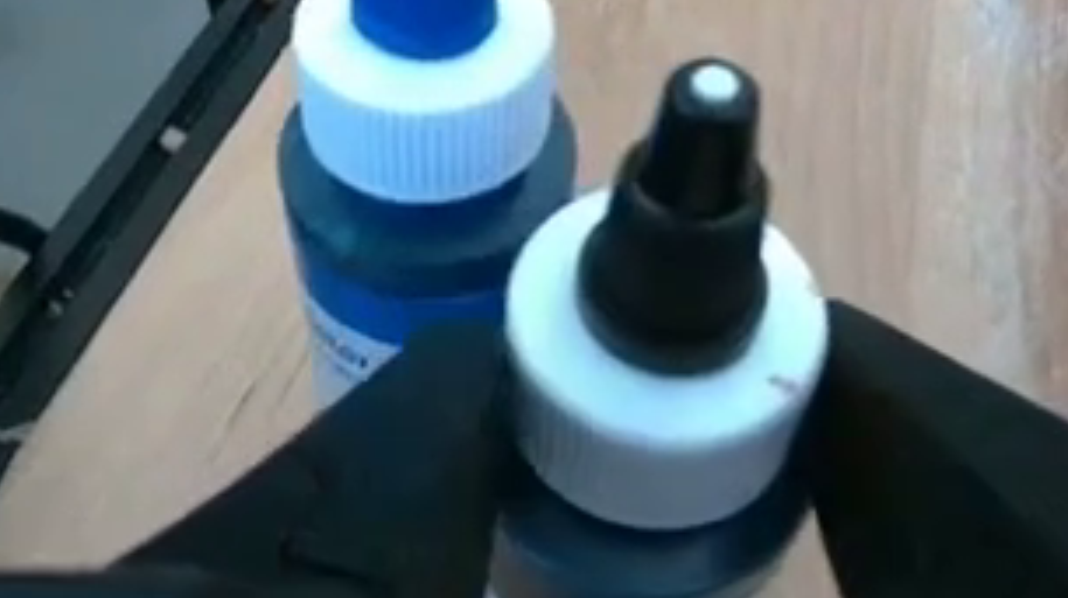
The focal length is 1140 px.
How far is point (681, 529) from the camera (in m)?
0.096
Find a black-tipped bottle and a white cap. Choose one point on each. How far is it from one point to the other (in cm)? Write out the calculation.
Black-tipped bottle: at (663, 299), depth ≈ 8.6 cm
White cap: at (656, 445), depth ≈ 8.7 cm
Difference in the image plane ≈ 1.2 cm
Depth difference = 8.7 - 8.6 = 0.1 cm
Total distance = sqrt(difference in the image plane^2 + depth difference^2) = sqrt(1.2^2 + 0.1^2) = 1.2 cm
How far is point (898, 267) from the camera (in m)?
0.218
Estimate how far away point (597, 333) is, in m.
0.090
